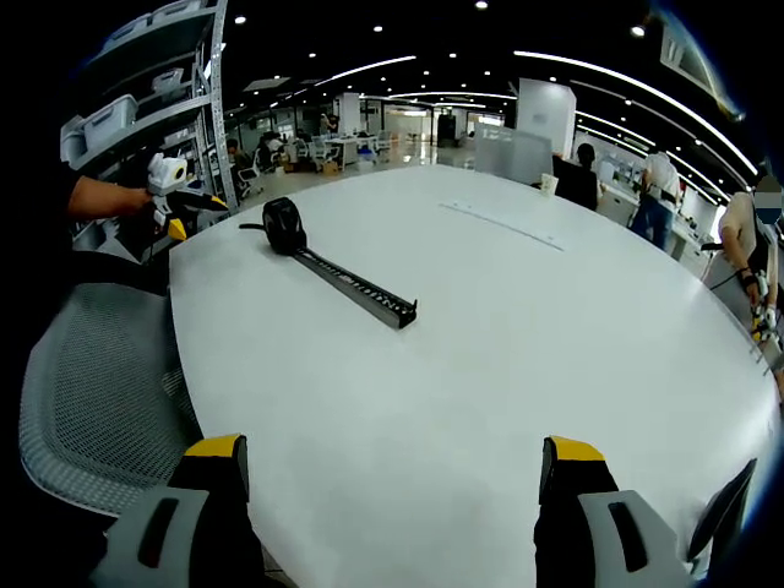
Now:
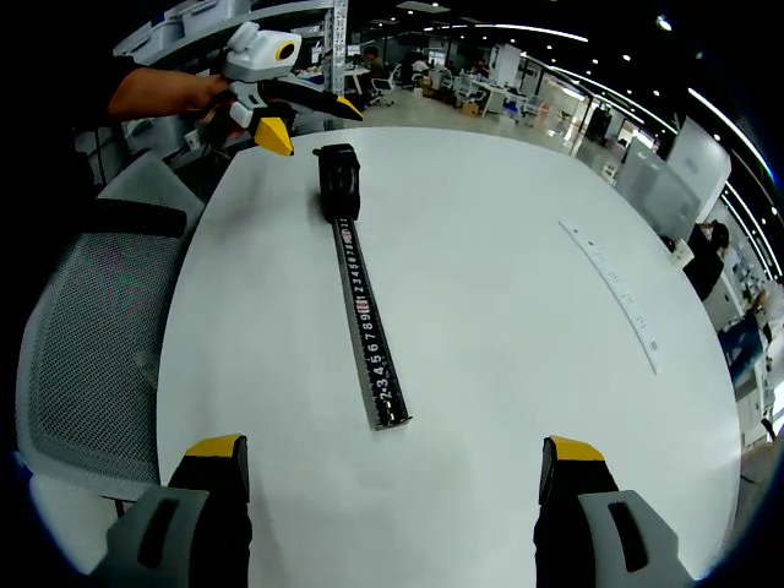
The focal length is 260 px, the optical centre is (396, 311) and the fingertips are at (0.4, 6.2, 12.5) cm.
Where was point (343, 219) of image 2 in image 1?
[299, 248]
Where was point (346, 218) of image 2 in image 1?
[300, 247]
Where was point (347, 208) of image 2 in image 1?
[297, 243]
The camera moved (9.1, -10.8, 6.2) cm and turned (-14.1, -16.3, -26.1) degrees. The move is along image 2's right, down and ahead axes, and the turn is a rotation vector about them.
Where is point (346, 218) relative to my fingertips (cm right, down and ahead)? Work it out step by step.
In image 1: (300, 247)
Lens distortion: small
With the camera's turn undone = (300, 247) rotated by (14.1, 16.3, 26.1) degrees = (424, 157)
Parallax in x = 424 − 346 = 78 px
Pixels from centre = 424 − 396 = 28 px
Depth = (focal length × move right − pixels from centre × move ahead) / parallax = (260 × 9.1 − 28 × 6.2) / 78 = (2366 − 173.6) / 78 = 2192.4 / 78 = 28.1 cm
Right of the camera ≈ -5.8 cm
Down from the camera ≈ -10.8 cm
From the fingertips = (right, down, depth) − fingertips = (-5.8, -10.8, 28.1) − (0.4, 6.2, 12.5) = (-6.2, -17.0, 15.6) cm
If I closed now, would that point be between the fingertips? no
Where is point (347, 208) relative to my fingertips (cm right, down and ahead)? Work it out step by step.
In image 1: (297, 243)
Lens distortion: small
With the camera's turn undone = (297, 243) rotated by (14.1, 16.3, 26.1) degrees = (423, 152)
Parallax in x = 423 − 347 = 76 px
Pixels from centre = 423 − 396 = 27 px
Depth = (focal length × move right − pixels from centre × move ahead) / parallax = (260 × 9.1 − 27 × 6.2) / 76 = (2366 − 167.4) / 76 = 2198.6 / 76 = 28.9 cm
Right of the camera ≈ -5.9 cm
Down from the camera ≈ -12.3 cm
From the fingertips = (right, down, depth) − fingertips = (-5.9, -12.3, 28.9) − (0.4, 6.2, 12.5) = (-6.3, -18.5, 16.4) cm
If I closed now, would that point be between the fingertips? no
